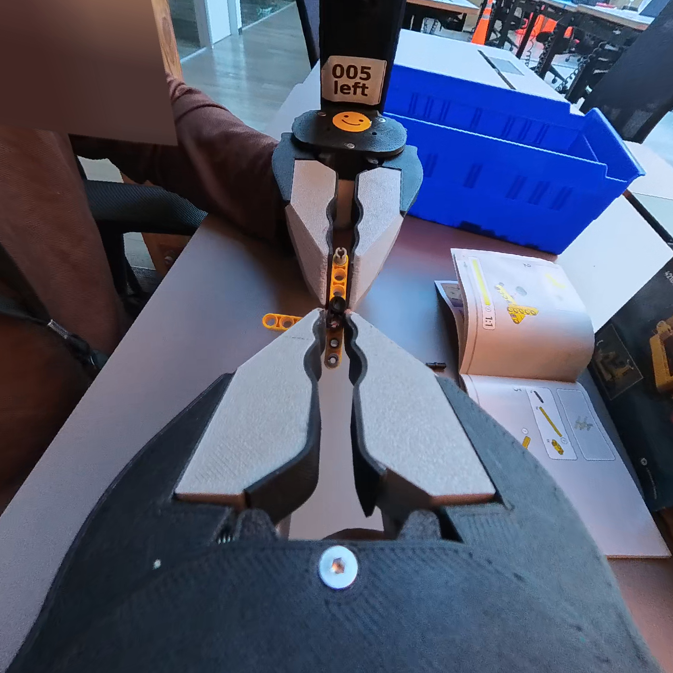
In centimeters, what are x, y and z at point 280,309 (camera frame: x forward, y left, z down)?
(28.2, 4.9, -2.3)

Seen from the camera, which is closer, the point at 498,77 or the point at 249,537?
the point at 249,537

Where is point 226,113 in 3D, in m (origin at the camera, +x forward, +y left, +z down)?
(0.345, 0.115, -0.231)

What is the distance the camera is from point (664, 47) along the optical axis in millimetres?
1073

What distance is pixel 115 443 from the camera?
195mm

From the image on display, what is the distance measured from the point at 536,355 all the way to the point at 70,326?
0.372 m

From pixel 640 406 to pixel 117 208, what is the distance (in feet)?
1.876

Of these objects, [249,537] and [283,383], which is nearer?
[249,537]

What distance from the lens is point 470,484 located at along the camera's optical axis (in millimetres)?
65

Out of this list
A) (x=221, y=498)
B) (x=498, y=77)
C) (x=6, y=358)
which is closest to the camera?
(x=221, y=498)

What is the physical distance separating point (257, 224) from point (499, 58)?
5.224 ft

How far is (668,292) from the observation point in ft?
0.718

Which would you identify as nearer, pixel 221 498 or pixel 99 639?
pixel 99 639

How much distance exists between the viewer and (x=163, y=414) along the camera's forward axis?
0.210 m

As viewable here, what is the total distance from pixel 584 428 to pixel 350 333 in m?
0.219

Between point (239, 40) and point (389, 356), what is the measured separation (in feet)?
18.360

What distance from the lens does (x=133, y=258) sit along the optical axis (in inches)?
52.76

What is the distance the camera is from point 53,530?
0.164 meters

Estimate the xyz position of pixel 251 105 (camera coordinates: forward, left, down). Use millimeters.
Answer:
(2798, 724, -1948)

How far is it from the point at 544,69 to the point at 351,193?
5.031 m

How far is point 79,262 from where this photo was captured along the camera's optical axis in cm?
27.2

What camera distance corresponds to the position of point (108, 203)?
1.384 ft

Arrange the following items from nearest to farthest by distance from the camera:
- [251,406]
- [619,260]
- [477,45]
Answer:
[251,406], [619,260], [477,45]
